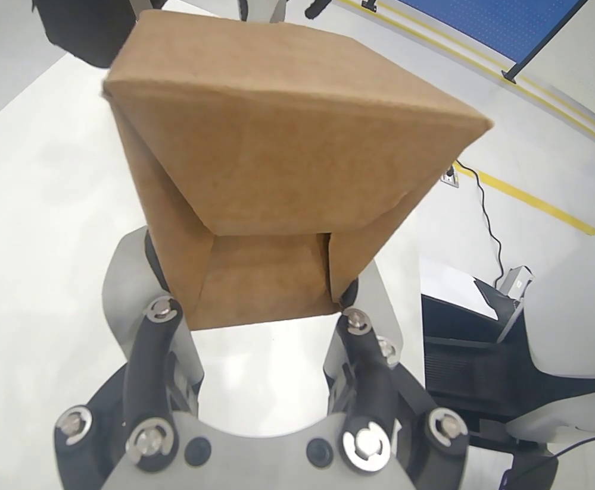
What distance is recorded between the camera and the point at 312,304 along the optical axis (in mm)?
115

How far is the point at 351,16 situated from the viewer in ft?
7.690

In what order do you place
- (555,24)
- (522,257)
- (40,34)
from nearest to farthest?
1. (40,34)
2. (522,257)
3. (555,24)

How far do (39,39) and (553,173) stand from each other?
3235 mm

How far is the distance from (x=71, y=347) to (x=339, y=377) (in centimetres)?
24.9

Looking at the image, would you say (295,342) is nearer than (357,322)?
No

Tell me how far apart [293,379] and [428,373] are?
0.545 m

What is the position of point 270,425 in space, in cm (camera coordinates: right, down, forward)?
(-2.4, 16.9, 25.8)

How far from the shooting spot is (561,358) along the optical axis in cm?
37.1

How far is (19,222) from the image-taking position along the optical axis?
246 mm

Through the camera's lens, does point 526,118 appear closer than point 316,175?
No

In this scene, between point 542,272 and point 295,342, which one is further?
point 542,272

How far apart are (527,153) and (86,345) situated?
2.783 metres

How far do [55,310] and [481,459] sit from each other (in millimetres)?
778

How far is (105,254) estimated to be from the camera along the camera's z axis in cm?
26.7

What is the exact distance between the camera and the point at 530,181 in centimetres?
199.1

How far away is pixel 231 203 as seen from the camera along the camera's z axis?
0.067 m

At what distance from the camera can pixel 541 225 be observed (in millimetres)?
1792

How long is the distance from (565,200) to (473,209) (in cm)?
98.8

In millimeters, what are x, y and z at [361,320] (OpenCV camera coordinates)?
(21, 25, 97)

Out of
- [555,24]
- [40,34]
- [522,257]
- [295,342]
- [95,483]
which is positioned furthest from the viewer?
[555,24]

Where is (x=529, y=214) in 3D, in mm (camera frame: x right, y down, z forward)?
(1370, -181, 1795)

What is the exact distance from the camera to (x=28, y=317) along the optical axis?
21.4 cm
